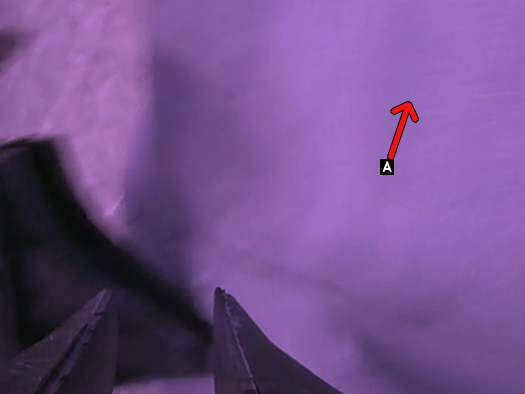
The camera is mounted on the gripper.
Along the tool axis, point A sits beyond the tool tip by 6.7 centimeters.
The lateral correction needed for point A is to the right.
